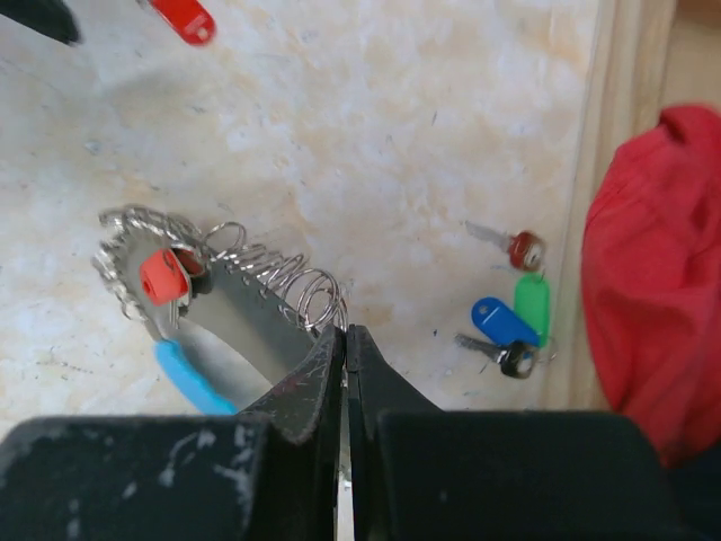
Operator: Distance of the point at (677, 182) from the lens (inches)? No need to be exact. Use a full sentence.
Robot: The camera sees the point at (677, 182) at a depth of 9 in.
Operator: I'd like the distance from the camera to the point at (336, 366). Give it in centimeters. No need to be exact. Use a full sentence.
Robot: The point at (336, 366) lies at roughly 11 cm from the camera.
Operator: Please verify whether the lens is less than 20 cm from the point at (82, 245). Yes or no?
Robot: no
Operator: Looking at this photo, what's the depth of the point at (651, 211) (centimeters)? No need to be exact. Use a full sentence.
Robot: The point at (651, 211) is at a depth of 21 cm.
